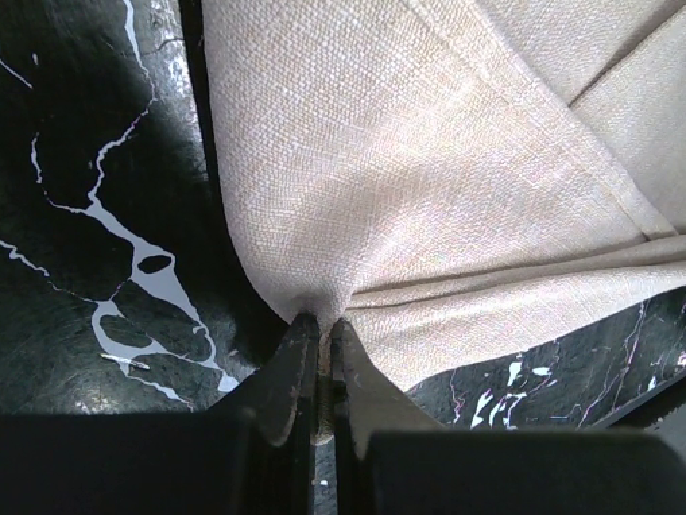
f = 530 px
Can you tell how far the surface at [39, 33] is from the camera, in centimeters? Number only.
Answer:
9.0
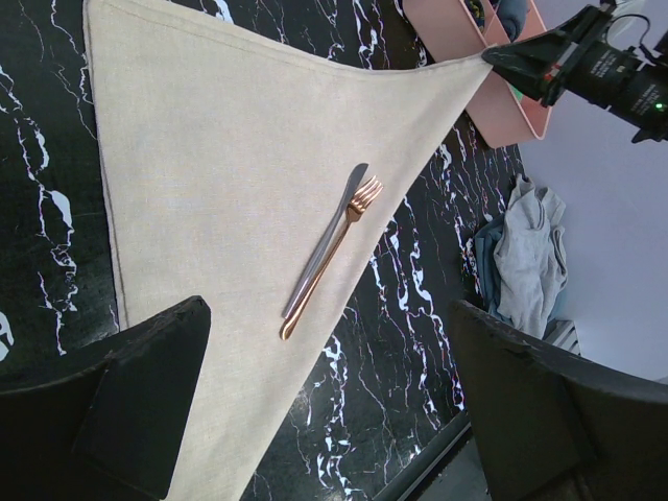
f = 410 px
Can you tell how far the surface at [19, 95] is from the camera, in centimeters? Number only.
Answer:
27.2
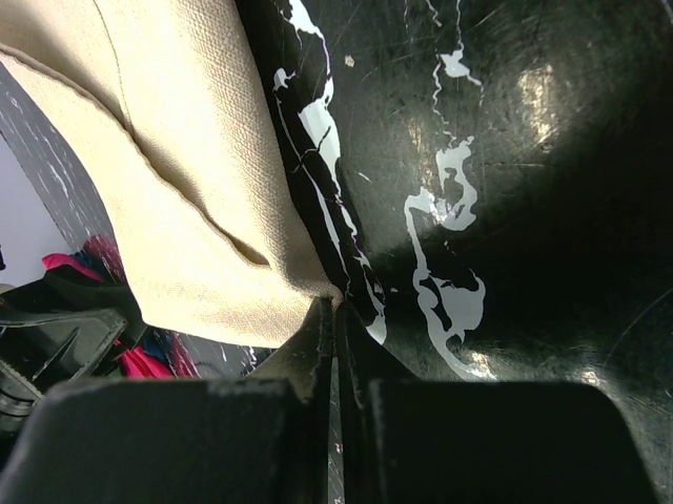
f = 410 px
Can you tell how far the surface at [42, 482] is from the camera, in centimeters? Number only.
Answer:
2.9
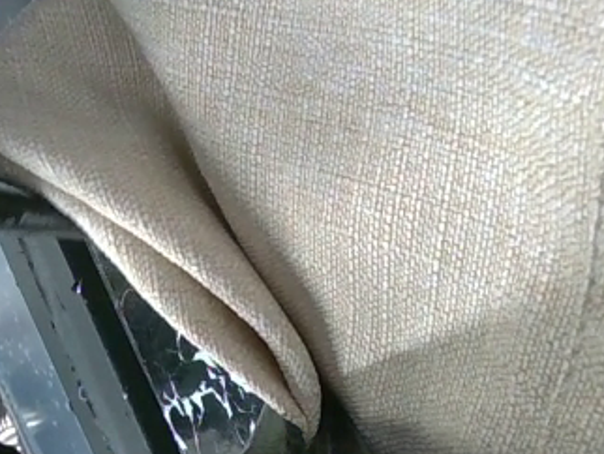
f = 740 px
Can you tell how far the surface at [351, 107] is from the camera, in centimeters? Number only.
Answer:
10.2
